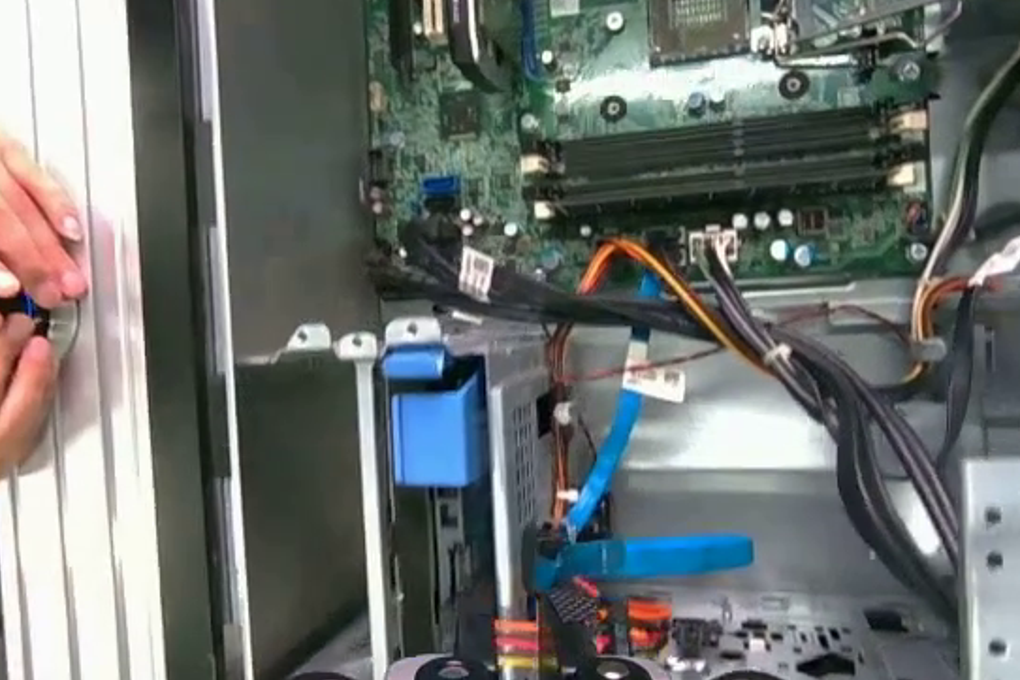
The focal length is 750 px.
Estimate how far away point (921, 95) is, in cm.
29.7
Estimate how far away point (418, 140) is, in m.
0.365
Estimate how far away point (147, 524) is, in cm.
44.7
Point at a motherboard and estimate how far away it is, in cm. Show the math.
Location: (678, 63)
Edge pixels: (369, 80), (934, 80)
Span in the image = 934 − 369 = 565 px
Physical span ≈ 25.0 cm
Distance from the camera = focal length × physical span / span in the image = 750 × 25.0 / 565 = 33.2 cm
